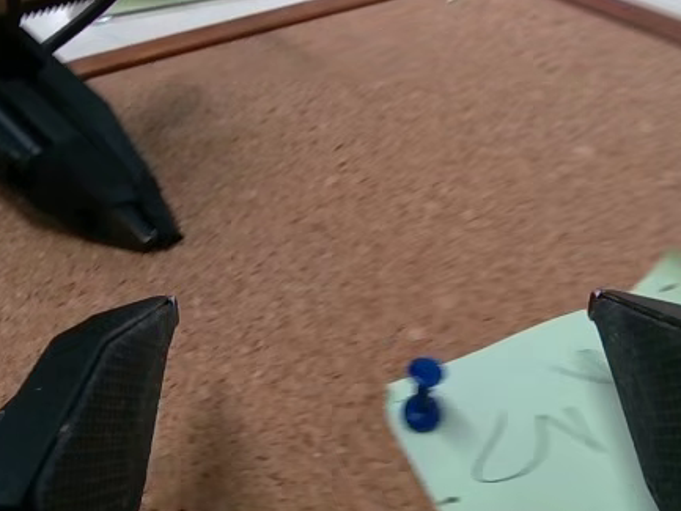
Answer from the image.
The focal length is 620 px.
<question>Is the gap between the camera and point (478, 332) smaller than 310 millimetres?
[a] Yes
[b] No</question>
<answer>a</answer>
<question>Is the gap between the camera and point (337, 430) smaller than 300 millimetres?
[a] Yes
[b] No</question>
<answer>a</answer>
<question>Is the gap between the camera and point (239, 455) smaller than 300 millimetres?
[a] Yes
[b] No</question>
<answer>a</answer>
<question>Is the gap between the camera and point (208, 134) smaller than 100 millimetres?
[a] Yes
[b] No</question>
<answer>b</answer>
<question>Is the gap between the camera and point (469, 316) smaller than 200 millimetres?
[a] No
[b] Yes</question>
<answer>b</answer>
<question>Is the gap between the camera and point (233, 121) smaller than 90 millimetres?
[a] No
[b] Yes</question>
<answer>a</answer>
